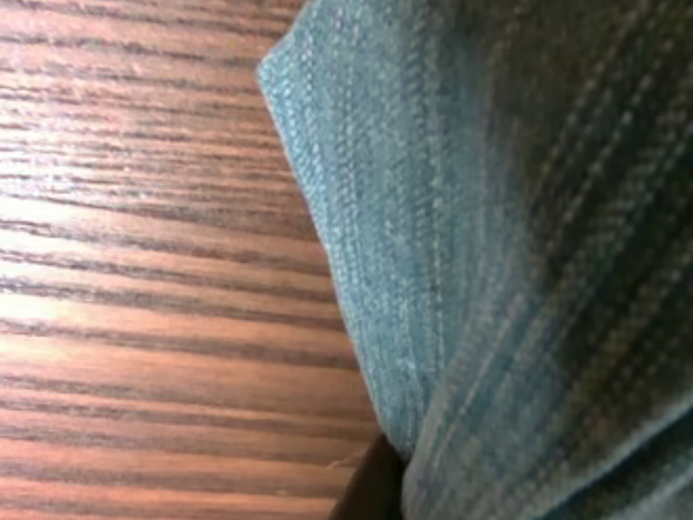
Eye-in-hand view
[request] What's the camera's distance to point (260, 441)? [cm] Leave out the unit.
[reply] 11.4
[request] Is point (152, 356) out past 20 centimeters from the camera?
[reply] No.
[request] Guess how far point (133, 175) is from the lens. [cm] Leave out the unit.
[reply] 8.5
[request] How far is point (363, 262) from me, looking through this camera? [cm] Leave out the unit.
[reply] 8.9
[request] From this vantage point, how far off is point (331, 247)? [cm] Leave out the unit.
[reply] 9.0
[request] Quick one: depth of point (213, 226)? [cm] Leave out the unit.
[reply] 9.0
[request] what is distance of point (133, 329) to the camera
[cm] Leave out the unit.
[reply] 10.0
